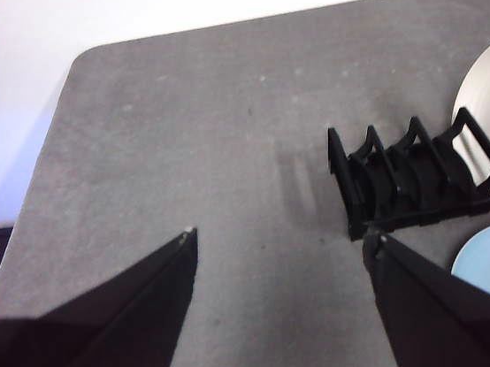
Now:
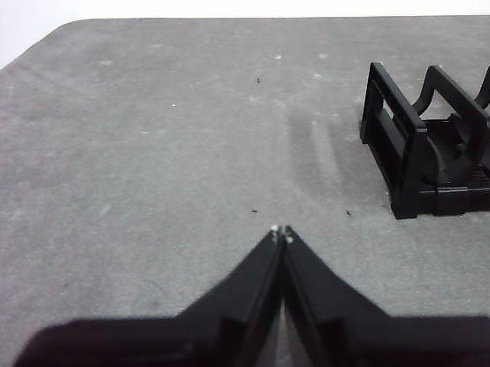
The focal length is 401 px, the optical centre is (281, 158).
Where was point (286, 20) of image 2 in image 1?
[263, 22]
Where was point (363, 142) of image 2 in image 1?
[331, 173]
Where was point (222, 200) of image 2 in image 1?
[242, 240]
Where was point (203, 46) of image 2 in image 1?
[199, 72]
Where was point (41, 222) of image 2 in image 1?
hidden
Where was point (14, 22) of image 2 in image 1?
[32, 59]
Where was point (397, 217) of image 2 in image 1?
[352, 240]
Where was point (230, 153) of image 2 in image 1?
[240, 197]
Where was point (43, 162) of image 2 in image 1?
[120, 224]
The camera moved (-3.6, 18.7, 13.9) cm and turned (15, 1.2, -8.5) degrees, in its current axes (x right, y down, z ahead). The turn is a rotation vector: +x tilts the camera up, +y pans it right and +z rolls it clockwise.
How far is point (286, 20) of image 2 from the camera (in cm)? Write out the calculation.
In image 1: (263, 22)
Lens distortion: small
With the camera's turn undone = (263, 22) rotated by (-15, -1.2, 8.5) degrees = (267, 130)
Parallax in y = 130 - 20 = 110 px
Pixels from centre = 130 - 158 = -28 px
Depth = (focal length × move down - pixels from centre × move ahead) / parallax = (401 × 18.7 - (-28) × 13.9) / 110 = (7498.7 - (-389.2)) / 110 = 7887.9 / 110 = 71.7 cm
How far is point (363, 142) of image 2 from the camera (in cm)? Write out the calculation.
In image 1: (331, 173)
Lens distortion: small
With the camera's turn undone = (331, 173) rotated by (-15, -1.2, 8.5) degrees = (314, 288)
Parallax in y = 288 - 142 = 146 px
Pixels from centre = 288 - 158 = 130 px
Depth = (focal length × move down - pixels from centre × move ahead) / parallax = (401 × 18.7 - 130 × 13.9) / 146 = (7498.7 - 1807) / 146 = 5691.7 / 146 = 39.0 cm
